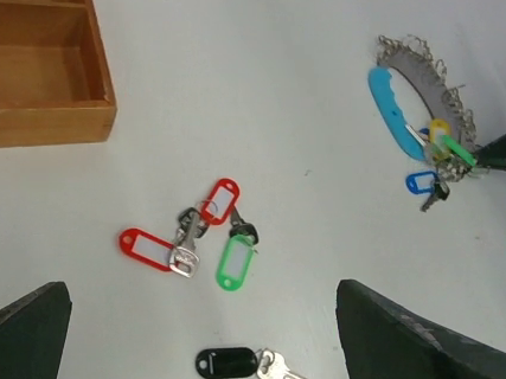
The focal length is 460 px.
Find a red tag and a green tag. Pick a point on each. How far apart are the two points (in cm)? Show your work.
Red tag: at (219, 203), depth ≈ 38.0 cm
Green tag: at (238, 252), depth ≈ 37.2 cm
Gap across the image ≈ 4.3 cm
Depth gap = 38.0 - 37.2 = 0.8 cm
Straight-line distance = √(gap across the image² + depth gap²) = √(4.3² + 0.8²) = 4.4 cm
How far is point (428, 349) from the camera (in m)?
0.087
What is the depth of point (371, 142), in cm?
47.4
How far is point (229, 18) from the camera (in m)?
0.458
